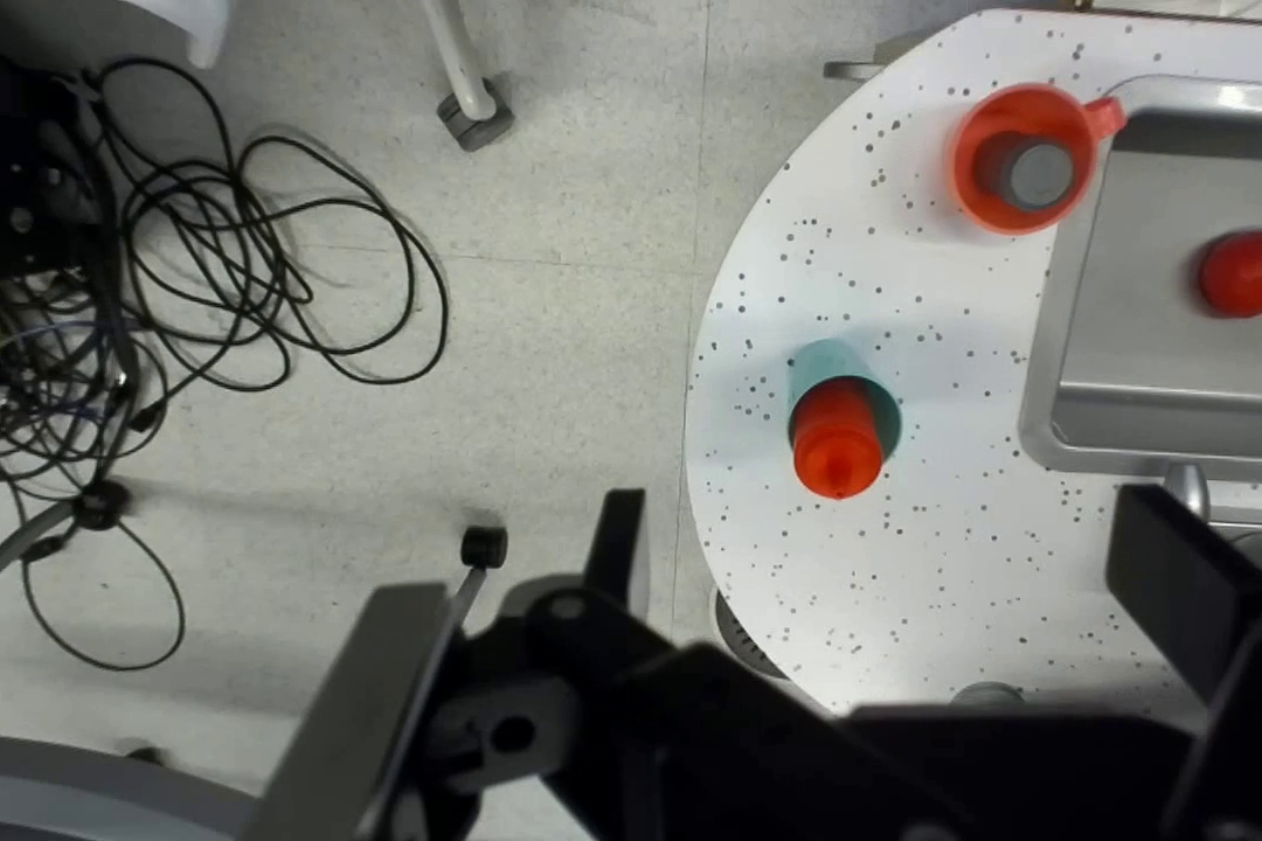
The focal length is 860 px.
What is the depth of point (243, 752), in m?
1.252
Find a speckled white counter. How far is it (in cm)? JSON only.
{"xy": [940, 561], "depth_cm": 45.6}
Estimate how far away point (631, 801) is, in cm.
9.7
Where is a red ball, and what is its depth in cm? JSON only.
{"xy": [1250, 272], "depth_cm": 43.3}
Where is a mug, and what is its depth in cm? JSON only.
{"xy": [1045, 106], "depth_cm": 33.3}
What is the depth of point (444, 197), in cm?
94.5
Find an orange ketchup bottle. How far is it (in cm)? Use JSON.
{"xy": [836, 445], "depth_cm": 30.9}
